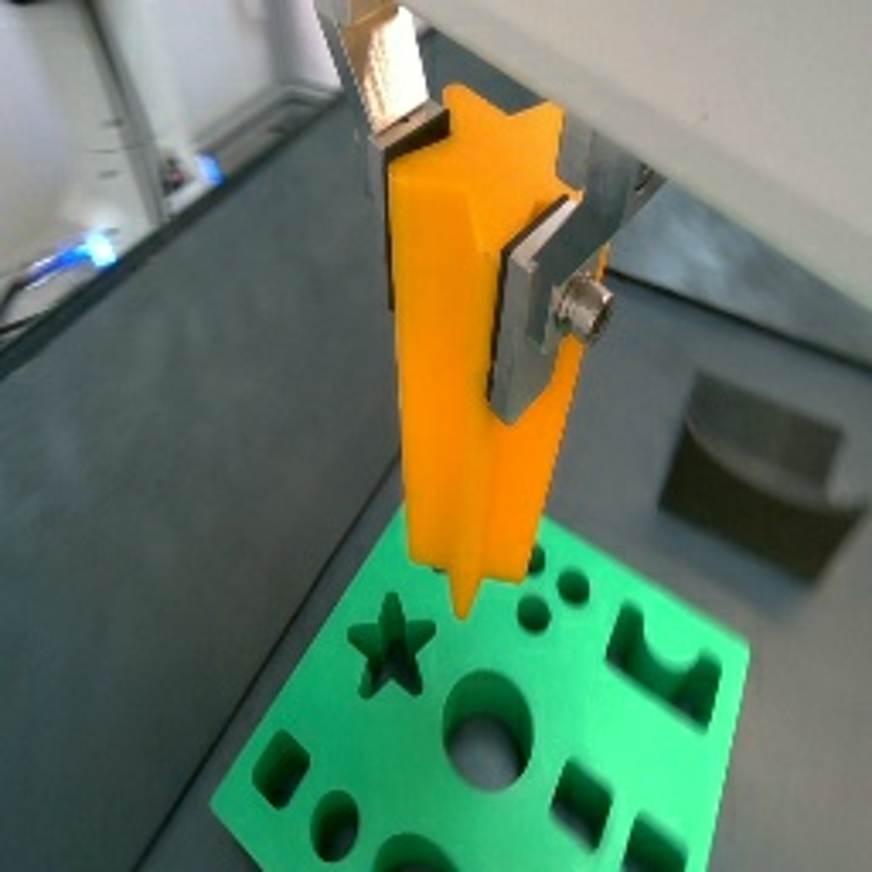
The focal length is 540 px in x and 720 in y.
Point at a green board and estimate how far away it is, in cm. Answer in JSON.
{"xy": [648, 805], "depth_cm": 28.0}
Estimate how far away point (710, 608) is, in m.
0.392
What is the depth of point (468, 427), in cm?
16.2
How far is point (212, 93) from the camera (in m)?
0.938
